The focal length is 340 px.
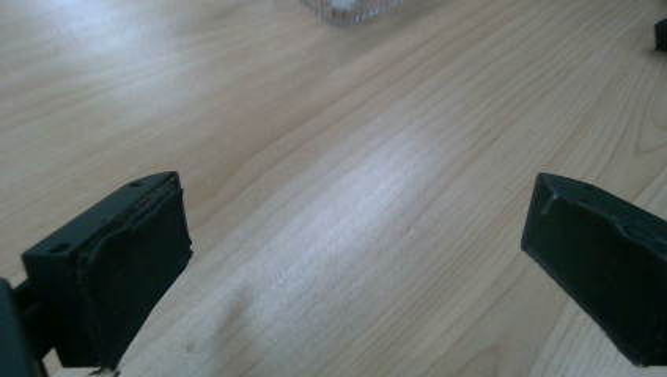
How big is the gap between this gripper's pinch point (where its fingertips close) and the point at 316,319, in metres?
0.054

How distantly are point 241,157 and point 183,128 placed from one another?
3.6 cm

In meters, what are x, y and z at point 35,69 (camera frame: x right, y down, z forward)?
(-0.164, -0.066, 0.186)

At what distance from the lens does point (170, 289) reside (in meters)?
0.133

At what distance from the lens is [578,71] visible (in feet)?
0.707

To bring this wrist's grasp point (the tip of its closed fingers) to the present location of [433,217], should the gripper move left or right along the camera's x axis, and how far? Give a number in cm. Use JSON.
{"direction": "right", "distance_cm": 3.5}

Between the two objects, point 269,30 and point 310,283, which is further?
point 269,30

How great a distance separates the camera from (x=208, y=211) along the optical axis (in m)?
0.150

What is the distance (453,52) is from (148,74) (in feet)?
0.602

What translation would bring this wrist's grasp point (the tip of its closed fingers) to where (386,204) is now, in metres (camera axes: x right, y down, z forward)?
(0.014, 0.005, 0.045)

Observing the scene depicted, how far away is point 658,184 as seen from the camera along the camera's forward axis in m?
0.172

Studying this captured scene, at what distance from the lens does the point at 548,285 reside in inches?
5.57

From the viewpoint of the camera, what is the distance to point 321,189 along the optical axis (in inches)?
6.25

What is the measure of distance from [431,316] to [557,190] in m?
0.075

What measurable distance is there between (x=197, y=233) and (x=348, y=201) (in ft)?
0.219

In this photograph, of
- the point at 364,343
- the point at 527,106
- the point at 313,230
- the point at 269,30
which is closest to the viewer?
the point at 364,343

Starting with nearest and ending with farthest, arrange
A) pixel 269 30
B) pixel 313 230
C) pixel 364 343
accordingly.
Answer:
pixel 364 343
pixel 313 230
pixel 269 30

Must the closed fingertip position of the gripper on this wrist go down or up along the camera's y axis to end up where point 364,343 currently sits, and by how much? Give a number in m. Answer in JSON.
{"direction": "down", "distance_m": 0.056}

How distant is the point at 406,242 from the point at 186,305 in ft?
0.301

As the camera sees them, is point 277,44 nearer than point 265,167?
No

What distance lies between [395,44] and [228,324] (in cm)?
18.6

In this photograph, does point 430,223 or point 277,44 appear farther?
point 277,44

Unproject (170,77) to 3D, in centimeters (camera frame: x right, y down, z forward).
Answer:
(-9.1, -6.2, 19.0)

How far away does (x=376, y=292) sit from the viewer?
0.137m

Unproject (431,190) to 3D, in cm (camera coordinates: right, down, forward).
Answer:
(4.6, 0.1, 16.2)

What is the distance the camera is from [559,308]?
0.136 m

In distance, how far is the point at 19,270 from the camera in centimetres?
13.1
